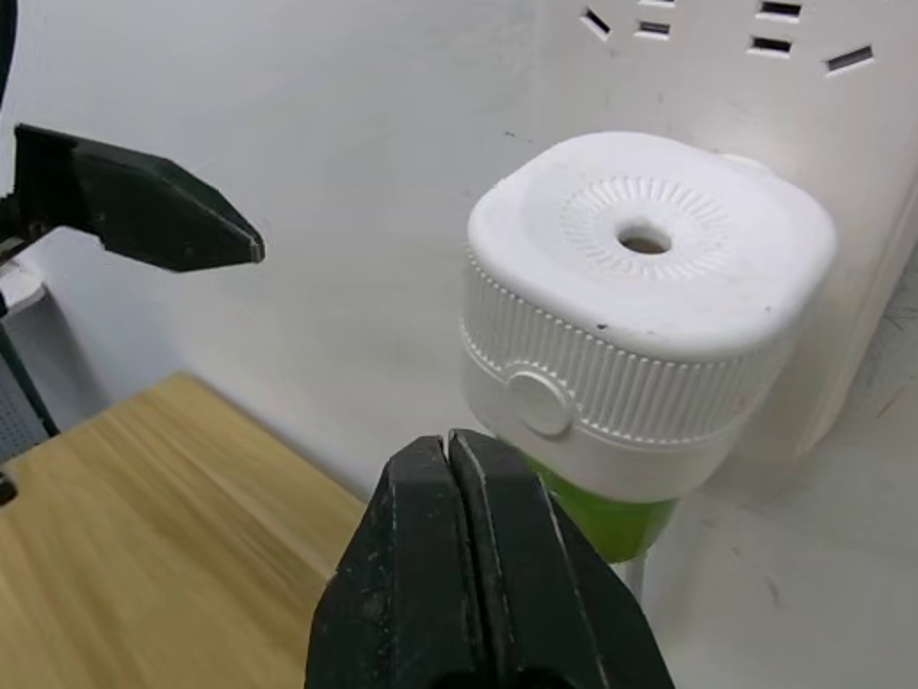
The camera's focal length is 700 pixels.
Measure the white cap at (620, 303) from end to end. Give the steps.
Actual size ≈ 6.4 cm
Edge pixels: (543, 460), (698, 149)
Size in pixels = √((698 - 543)² + (460 - 149)²) = 347 px
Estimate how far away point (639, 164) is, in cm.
12.7
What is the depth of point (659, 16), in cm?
14.9
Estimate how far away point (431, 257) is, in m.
0.28
